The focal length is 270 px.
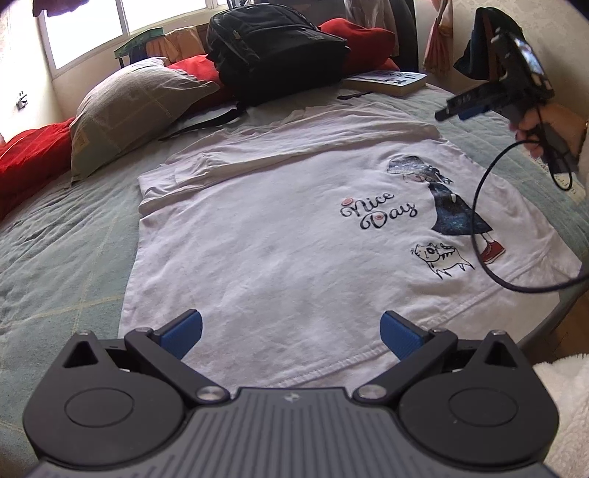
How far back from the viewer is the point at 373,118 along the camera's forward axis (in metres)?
0.442

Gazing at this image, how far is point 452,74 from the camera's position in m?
1.450

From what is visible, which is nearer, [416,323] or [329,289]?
[416,323]

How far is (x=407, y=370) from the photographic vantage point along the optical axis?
0.219ft

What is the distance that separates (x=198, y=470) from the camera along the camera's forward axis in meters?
0.035

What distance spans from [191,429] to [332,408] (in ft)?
0.103

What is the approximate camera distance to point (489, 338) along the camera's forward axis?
0.244ft

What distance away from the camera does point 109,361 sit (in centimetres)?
6.5

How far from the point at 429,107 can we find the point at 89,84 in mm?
2604

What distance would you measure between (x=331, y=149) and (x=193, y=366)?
0.326 m

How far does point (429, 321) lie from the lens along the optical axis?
17.8 cm

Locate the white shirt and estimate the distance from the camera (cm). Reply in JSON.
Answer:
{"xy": [280, 228], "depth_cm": 26.7}

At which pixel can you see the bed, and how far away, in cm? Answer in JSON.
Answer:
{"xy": [55, 257], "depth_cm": 30.1}

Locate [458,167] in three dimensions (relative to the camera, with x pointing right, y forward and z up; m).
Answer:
(0.227, 0.312, 0.110)

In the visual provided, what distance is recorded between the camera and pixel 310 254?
0.238 m

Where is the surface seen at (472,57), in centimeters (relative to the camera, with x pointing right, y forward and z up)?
(81.3, 80.3, 86.1)

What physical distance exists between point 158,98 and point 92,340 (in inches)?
27.14

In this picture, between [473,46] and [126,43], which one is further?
[126,43]

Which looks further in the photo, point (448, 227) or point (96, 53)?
point (96, 53)
